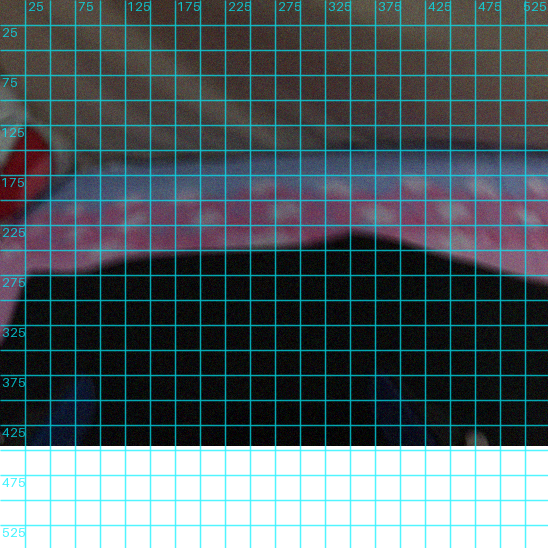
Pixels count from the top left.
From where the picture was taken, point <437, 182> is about 39.3 centimeters away.
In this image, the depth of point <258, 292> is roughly 25.1 centimeters.
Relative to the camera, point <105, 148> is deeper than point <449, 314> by 30.2 centimeters.
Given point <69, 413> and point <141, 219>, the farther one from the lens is point <141, 219>.
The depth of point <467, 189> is 37.4 centimeters.
